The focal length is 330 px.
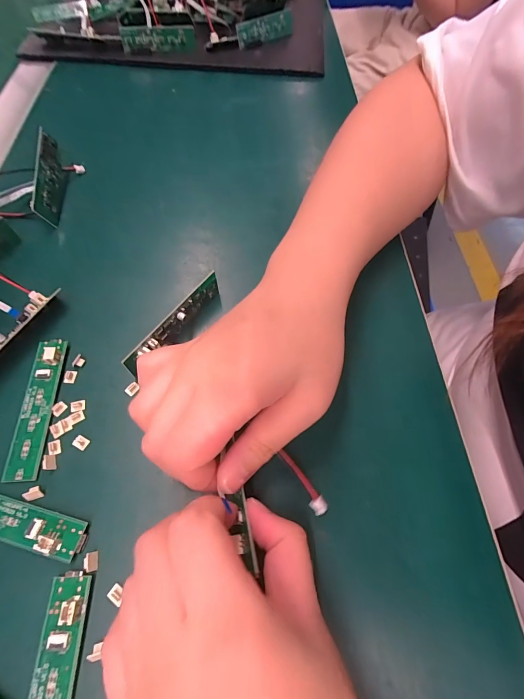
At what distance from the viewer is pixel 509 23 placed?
178 millimetres

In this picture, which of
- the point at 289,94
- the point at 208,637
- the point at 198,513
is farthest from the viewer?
the point at 289,94

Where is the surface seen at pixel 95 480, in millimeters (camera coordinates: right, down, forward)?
(-90, 70, 175)

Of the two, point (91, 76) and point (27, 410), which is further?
point (91, 76)

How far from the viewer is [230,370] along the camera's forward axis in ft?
0.428

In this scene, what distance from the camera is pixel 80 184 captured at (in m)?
0.288

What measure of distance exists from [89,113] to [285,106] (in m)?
0.204

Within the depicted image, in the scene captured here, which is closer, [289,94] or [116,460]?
[116,460]

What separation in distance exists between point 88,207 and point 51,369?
0.516 ft

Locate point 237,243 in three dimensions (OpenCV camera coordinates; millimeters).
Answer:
(-20, -86, 264)

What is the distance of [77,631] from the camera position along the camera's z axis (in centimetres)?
14.3

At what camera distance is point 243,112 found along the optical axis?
1.145ft

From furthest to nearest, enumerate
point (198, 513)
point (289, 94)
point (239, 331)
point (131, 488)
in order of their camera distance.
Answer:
point (289, 94), point (131, 488), point (239, 331), point (198, 513)

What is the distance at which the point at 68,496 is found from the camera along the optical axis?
6.73 inches

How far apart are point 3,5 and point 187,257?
4.125 ft

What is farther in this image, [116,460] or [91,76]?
[91,76]

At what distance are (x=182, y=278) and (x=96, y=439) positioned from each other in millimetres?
123

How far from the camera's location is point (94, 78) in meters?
0.365

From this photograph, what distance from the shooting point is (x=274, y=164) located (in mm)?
314

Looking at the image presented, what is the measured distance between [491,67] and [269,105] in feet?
0.761

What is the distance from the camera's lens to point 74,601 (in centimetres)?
14.4

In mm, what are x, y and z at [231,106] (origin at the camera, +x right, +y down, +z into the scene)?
(-33, -261, 351)

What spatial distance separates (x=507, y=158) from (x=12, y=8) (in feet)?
4.439
